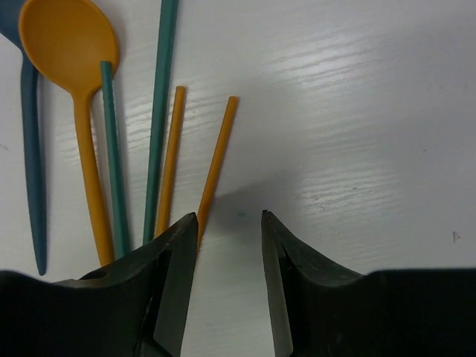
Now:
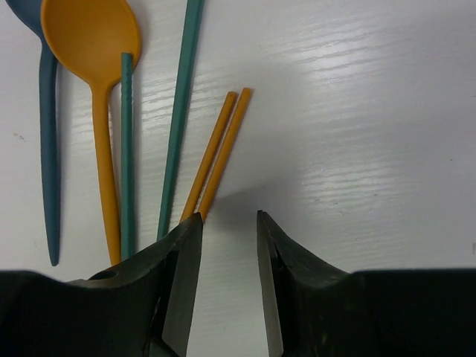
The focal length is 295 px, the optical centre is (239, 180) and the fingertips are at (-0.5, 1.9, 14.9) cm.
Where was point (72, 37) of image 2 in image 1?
[50, 47]
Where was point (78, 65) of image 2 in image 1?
[57, 74]
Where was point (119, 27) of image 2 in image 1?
[96, 37]
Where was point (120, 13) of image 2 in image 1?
[96, 23]
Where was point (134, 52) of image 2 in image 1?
[112, 60]
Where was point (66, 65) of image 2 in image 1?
[45, 74]
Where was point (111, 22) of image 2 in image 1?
[89, 32]
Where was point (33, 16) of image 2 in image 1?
[13, 29]
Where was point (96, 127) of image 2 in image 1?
[79, 133]
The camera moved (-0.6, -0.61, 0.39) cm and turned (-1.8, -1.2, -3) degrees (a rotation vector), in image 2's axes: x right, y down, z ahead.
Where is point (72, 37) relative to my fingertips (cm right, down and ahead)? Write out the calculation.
In image 1: (50, 47)
Lens distortion: small
Without the rotation = (50, 47) rotated by (1.8, 1.2, 3) degrees = (63, 28)
Parallax in x = 63 − 72 = -9 px, too small to triangulate
Depth by eye ≈ 13.2 cm
Right of the camera ≈ -7.6 cm
Down from the camera ≈ -6.5 cm
Offset = (right, down, depth) − fingertips = (-7.6, -6.5, 13.2) − (-0.5, 1.9, 14.9) = (-7.1, -8.4, -1.7) cm
Between the fingers? no
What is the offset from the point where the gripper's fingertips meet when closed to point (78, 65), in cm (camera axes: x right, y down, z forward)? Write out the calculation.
In image 1: (57, 74)
Lens distortion: small
Without the rotation = (57, 74) rotated by (1.8, 1.2, 3) degrees = (69, 56)
Parallax in x = 69 − 78 = -9 px, too small to triangulate
Depth by eye ≈ 13.8 cm
Right of the camera = (x − centre x) × depth ÷ focal length = (78 − 239) × 13.8 ÷ 295 = -7.5 cm
Down from the camera = (y − centre y) × depth ÷ focal length = (65 − 180) × 13.8 ÷ 295 = -5.4 cm
Offset = (right, down, depth) − fingertips = (-7.5, -5.4, 13.8) − (-0.5, 1.9, 14.9) = (-7.0, -7.3, -1.1) cm
Between the fingers? no
